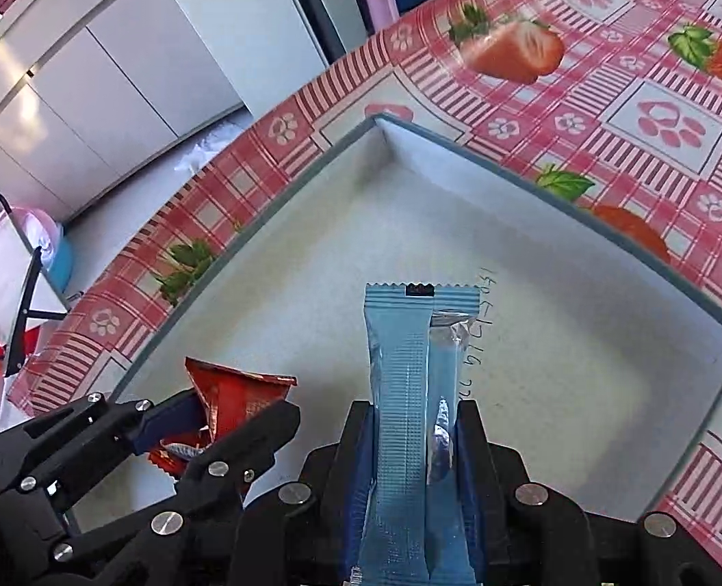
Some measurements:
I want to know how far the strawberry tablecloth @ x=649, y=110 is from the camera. 19.9 cm
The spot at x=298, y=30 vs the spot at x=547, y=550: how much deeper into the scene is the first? 90.5 cm
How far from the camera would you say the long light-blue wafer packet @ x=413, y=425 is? 10.7 cm
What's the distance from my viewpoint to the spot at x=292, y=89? 112.5 cm
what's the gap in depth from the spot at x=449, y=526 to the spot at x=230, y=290 11.8 cm
